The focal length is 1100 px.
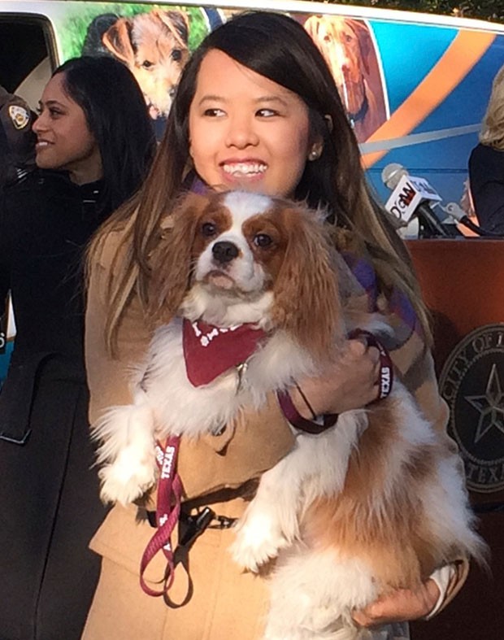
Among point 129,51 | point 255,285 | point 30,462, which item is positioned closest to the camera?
point 255,285

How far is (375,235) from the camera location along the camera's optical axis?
8.47 ft

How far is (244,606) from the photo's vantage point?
2.22 metres

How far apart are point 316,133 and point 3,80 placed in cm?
505

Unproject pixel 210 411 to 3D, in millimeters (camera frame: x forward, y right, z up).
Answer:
(2236, -84, -186)

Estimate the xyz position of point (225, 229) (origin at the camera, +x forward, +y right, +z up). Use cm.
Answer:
(229, -6, 19)

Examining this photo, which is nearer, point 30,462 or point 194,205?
point 194,205

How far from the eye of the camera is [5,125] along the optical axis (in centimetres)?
493

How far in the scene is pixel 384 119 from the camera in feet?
22.9

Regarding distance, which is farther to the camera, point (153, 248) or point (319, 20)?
point (319, 20)

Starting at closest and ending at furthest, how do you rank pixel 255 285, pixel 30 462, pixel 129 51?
1. pixel 255 285
2. pixel 30 462
3. pixel 129 51

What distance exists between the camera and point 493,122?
5.40 m

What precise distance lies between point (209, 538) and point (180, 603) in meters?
0.14

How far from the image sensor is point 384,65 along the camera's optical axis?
710 centimetres

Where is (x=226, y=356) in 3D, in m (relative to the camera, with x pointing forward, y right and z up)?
(2.26, -0.05, -0.08)

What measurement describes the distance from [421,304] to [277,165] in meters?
0.47

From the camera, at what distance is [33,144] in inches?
186

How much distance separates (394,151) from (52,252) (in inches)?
157

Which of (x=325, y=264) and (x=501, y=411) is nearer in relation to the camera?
(x=325, y=264)

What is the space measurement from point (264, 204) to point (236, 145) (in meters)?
0.16

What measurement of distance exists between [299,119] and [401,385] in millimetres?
644

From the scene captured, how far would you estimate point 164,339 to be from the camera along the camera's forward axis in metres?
2.42

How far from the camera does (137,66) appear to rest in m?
6.15
